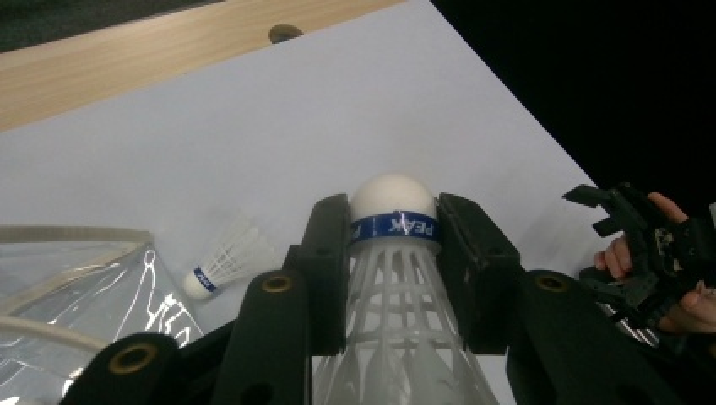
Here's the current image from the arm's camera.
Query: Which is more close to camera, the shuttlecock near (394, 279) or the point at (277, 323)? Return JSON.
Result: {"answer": "point at (277, 323)"}
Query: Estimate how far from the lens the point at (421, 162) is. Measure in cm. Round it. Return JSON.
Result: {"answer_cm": 45}
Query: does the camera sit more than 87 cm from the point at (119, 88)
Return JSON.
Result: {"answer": false}
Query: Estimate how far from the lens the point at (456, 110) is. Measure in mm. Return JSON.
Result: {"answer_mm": 507}
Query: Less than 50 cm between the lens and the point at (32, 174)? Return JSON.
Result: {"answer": true}
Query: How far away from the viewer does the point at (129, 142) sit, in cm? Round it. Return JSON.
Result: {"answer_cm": 35}
